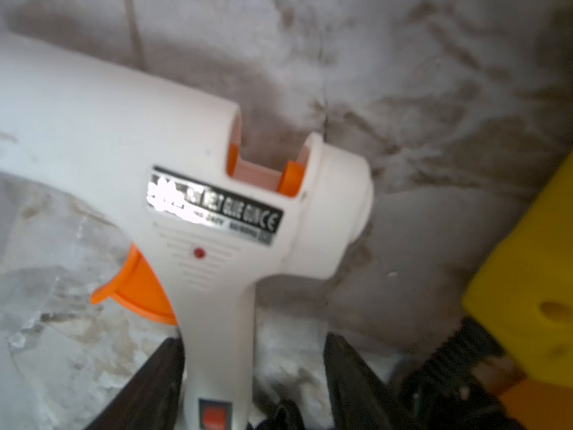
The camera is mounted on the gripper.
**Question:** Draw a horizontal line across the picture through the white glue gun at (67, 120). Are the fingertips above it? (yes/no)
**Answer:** no

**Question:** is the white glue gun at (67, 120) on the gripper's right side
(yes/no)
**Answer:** no

